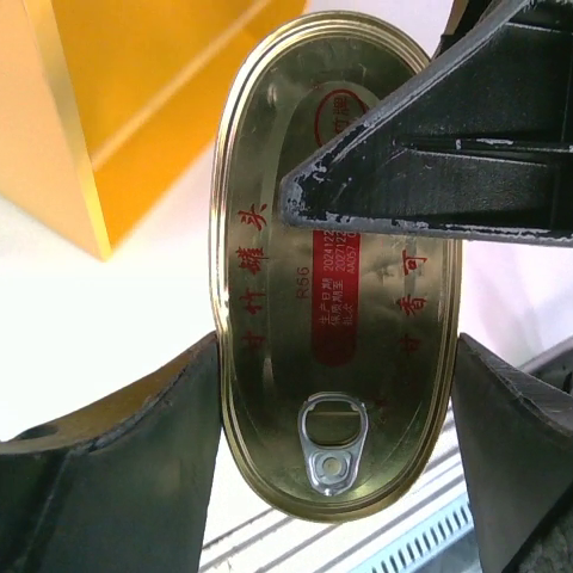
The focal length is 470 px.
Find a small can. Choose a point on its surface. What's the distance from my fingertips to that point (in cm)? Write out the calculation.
Where the fingertips would meet: pixel (339, 345), depth ≈ 14.9 cm
Small can: pixel (336, 321), depth ≈ 14.1 cm
Forward = object depth − fingertip depth = 14.1 − 14.9 = -0.8 cm
Right of the fingertips ≈ -0.1 cm
Down from the fingertips ≈ -0.8 cm
Straight-line distance = √(forward² + right² + down²) = √((-0.8)² + (-0.1)² + (-0.8)²) = 1.1 cm
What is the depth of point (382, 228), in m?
0.123
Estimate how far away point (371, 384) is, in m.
0.142
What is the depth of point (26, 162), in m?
0.320
